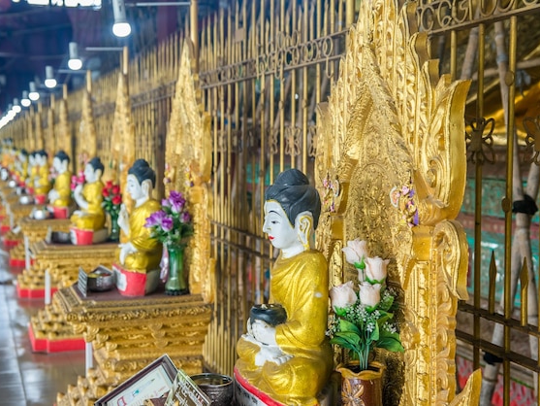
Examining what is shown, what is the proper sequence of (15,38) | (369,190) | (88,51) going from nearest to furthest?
1. (369,190)
2. (88,51)
3. (15,38)

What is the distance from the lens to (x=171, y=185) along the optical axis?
208 inches

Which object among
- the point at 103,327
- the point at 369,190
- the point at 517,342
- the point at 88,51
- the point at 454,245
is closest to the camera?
the point at 454,245

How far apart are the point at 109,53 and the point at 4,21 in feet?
28.9

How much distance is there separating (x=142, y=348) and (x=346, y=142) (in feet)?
7.52

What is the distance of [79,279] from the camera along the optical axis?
4846mm

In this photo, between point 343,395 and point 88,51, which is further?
point 88,51

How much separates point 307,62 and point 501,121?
2.30m

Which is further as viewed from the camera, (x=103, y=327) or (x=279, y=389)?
(x=103, y=327)

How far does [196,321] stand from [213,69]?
1.96 metres

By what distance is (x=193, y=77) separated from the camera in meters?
4.94

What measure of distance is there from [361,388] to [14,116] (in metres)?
23.5

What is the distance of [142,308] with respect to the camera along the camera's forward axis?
448cm

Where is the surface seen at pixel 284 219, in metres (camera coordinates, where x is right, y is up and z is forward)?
(0.06, -0.07, 2.89)

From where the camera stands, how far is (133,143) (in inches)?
267

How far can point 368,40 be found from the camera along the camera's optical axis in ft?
9.38

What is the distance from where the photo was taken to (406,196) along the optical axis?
255 centimetres

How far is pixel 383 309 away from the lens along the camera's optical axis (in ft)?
8.71

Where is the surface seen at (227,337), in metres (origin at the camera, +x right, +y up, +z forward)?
(-0.31, -0.98, 5.25)

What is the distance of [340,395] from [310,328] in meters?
0.34

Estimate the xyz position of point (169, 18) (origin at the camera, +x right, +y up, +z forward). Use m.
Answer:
(-1.18, 2.15, 8.40)

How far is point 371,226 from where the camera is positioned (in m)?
2.91

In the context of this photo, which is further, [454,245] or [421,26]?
[421,26]
